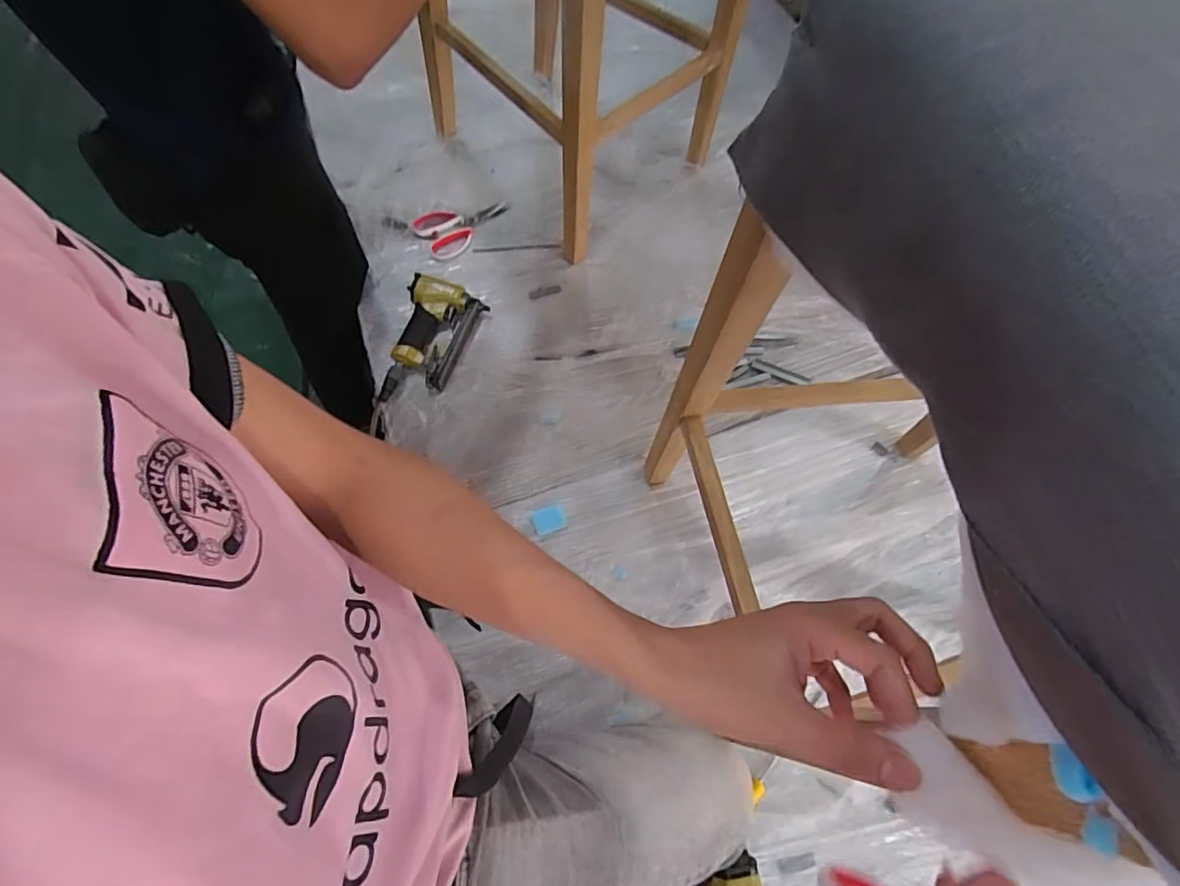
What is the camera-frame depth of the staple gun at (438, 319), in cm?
96.2
